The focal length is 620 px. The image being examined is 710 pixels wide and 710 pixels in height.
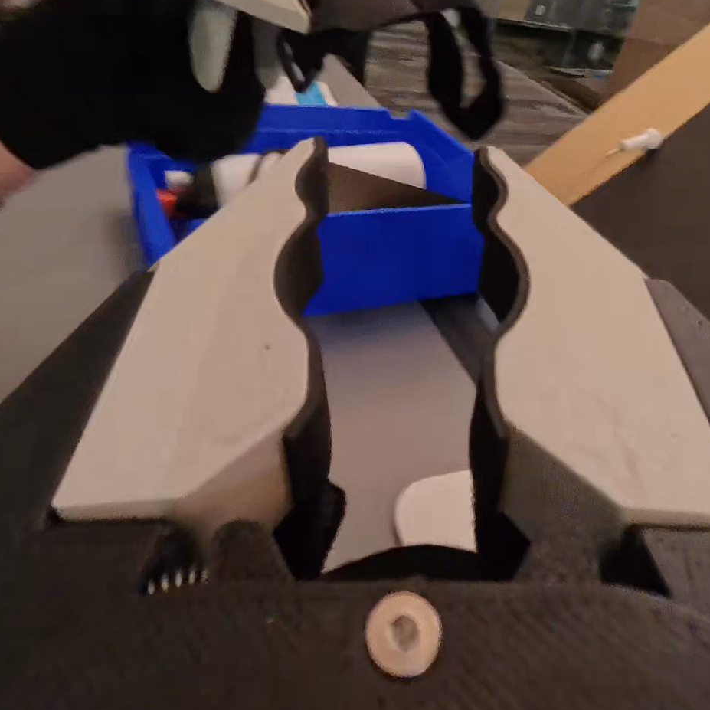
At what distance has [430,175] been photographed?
0.617 metres

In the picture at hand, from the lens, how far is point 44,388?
0.081 m

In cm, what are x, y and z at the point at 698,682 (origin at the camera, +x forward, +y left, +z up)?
(5.2, -2.6, -2.4)

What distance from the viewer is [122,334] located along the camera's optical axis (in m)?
0.086

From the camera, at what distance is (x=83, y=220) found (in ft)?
1.796

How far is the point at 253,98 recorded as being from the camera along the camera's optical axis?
10.92 inches

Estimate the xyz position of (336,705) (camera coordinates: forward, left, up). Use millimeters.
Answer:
(53, 1, -24)

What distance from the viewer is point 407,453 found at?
16.37 inches

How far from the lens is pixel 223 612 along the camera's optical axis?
58 mm

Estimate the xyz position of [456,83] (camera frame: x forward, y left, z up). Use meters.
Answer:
(0.212, -0.038, 0.103)

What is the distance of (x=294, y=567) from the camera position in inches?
13.68

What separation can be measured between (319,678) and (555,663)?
0.018 m

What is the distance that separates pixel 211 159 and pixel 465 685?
29.5 cm

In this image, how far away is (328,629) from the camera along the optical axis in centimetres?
5.7
